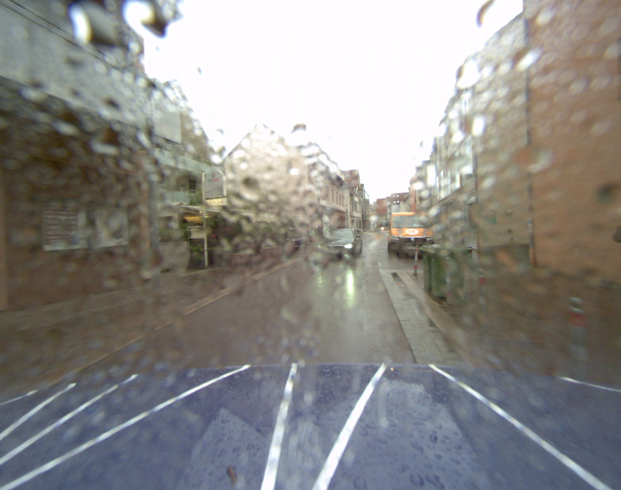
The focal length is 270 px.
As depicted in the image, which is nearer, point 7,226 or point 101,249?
point 7,226

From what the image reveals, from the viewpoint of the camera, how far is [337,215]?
3121 centimetres

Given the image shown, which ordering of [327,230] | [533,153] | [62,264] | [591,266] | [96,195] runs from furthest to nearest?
[327,230] → [533,153] → [591,266] → [96,195] → [62,264]

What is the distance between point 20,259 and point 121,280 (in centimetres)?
208

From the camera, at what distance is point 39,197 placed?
494cm

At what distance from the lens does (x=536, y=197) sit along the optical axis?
8.85 metres

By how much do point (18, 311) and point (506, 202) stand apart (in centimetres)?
1701

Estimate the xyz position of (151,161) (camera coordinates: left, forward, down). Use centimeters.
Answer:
(334, 527, -174)

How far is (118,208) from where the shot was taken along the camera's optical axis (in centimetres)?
632

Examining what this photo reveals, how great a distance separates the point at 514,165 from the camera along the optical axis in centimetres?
1270

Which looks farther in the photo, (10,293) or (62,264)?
(62,264)

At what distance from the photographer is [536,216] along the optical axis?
8.91m

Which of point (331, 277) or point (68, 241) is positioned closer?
point (68, 241)

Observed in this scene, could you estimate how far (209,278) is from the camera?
910 centimetres

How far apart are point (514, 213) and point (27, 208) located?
16.9 metres

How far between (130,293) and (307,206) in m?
16.8

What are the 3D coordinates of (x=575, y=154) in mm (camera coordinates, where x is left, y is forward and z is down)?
(-6947, 7351, -2408)

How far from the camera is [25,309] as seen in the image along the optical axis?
481cm

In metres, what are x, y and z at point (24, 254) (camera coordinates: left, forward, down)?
(5.45, 4.75, 0.17)

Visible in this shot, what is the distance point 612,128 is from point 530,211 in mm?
3132

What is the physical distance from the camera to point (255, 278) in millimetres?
8867

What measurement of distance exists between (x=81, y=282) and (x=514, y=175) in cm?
1662

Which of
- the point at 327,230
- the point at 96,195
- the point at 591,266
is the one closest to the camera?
the point at 96,195
